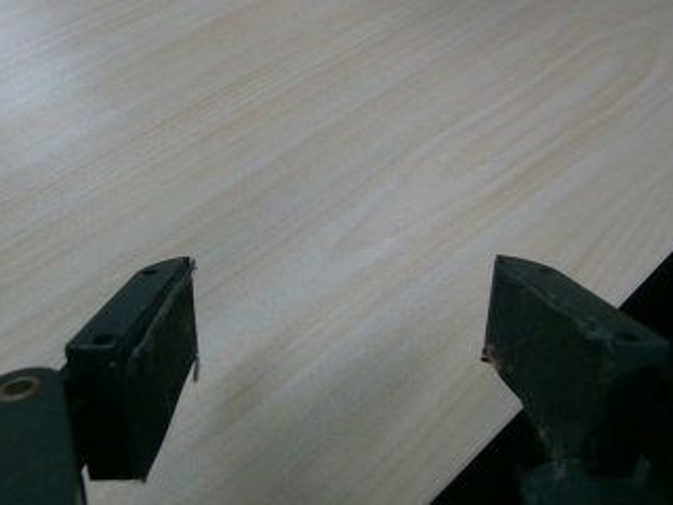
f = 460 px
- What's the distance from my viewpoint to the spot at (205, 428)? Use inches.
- Estimated at 4.7in.
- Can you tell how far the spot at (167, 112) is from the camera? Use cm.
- Estimated at 17.1cm.
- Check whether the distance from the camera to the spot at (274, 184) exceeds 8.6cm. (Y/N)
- Y
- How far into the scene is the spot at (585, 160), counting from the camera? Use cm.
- Roughly 16.8cm from the viewpoint.
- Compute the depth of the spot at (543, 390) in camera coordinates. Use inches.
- Roughly 3.2in.
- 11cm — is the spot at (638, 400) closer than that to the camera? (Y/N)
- Y
